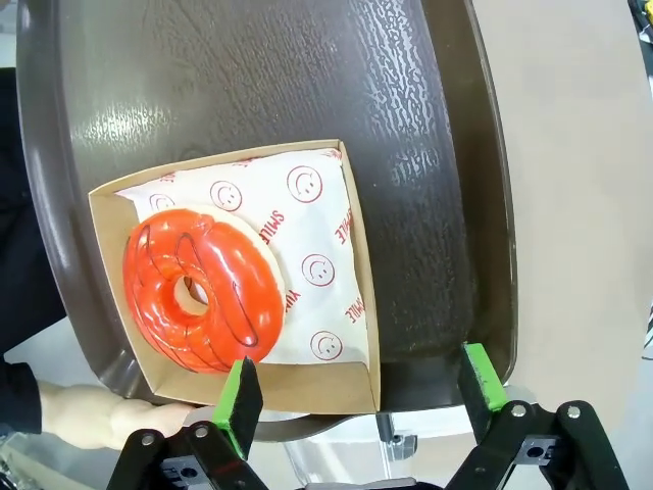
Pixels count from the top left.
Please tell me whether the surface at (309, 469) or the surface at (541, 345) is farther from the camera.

surface at (309, 469)

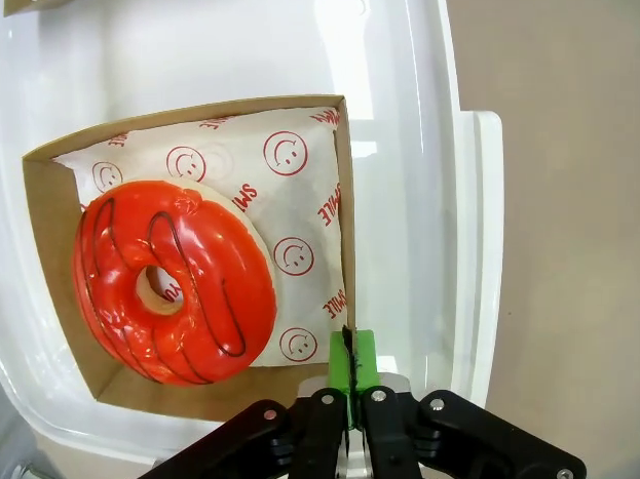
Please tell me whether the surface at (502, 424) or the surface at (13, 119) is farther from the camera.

surface at (13, 119)

